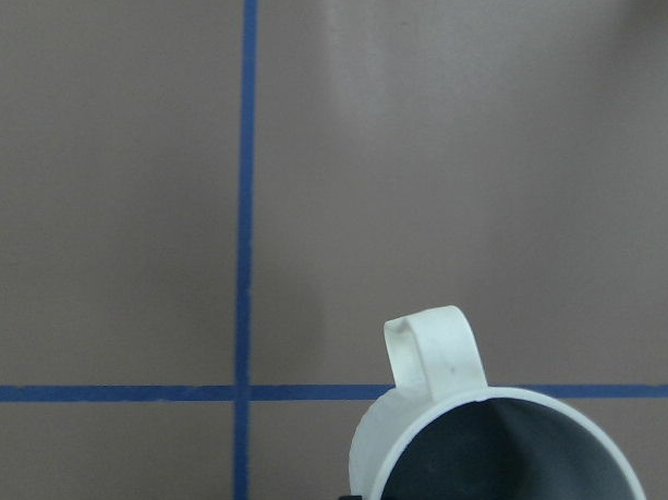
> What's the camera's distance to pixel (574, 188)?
The camera is separated from pixel (574, 188) by 39.9 centimetres.
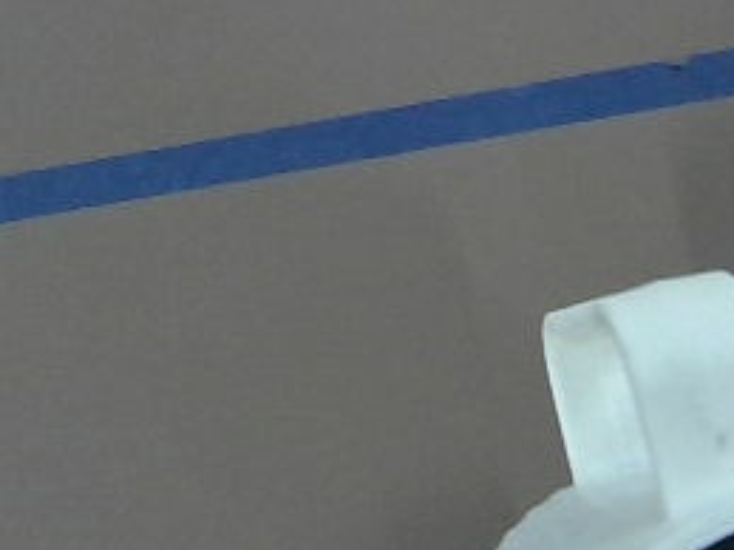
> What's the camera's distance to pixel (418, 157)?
The camera is separated from pixel (418, 157) by 27.7 centimetres.
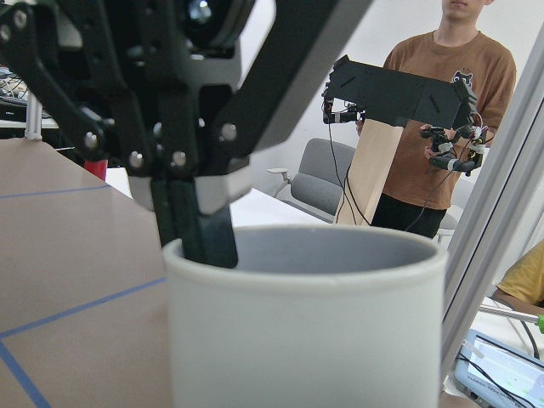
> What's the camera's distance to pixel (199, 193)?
The camera is separated from pixel (199, 193) by 12.6 centimetres.
